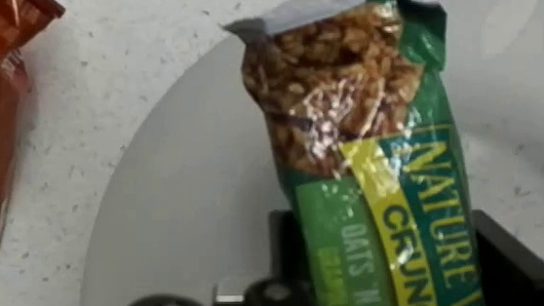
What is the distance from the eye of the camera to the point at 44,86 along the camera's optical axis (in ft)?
0.913

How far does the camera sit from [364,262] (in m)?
0.143

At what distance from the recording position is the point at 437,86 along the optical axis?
0.491 feet

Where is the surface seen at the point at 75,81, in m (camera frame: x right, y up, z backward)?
(-0.077, 0.028, -0.276)

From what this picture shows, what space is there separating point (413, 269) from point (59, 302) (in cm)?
18.8

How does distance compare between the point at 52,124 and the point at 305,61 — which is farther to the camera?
the point at 52,124

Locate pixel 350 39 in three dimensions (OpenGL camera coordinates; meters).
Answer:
(0.016, 0.024, -0.149)

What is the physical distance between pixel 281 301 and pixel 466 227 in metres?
0.046

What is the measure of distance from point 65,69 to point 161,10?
0.147 ft

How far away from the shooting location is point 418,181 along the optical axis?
0.477ft

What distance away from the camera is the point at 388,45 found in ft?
0.489

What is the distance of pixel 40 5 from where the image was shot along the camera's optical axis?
23.0 cm

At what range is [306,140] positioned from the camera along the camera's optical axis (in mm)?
147

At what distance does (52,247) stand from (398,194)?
183 millimetres

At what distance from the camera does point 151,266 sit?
23.8cm

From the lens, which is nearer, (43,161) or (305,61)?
(305,61)

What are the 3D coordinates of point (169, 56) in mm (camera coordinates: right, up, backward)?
(-39, 37, -270)

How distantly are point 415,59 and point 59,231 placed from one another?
0.184 m

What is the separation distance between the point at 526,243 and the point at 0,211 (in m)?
0.200

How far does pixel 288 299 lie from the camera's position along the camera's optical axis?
122 millimetres
